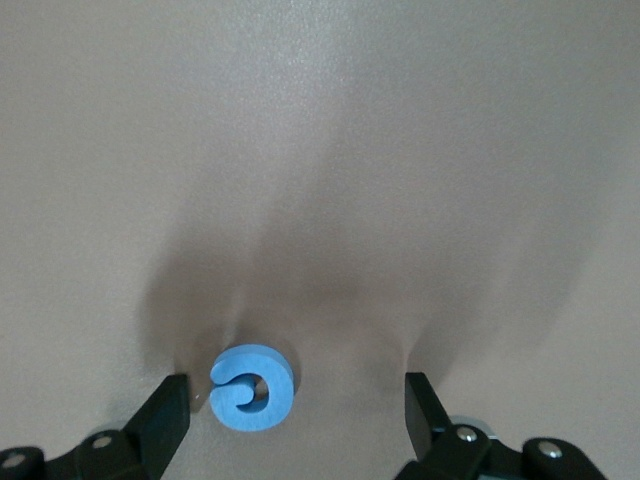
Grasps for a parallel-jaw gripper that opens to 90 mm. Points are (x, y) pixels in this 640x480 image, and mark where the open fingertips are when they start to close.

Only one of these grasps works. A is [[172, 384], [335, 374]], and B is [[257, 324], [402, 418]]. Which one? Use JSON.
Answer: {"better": "A", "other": "slips"}

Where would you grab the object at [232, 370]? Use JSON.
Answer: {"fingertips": [[183, 367], [320, 403]]}

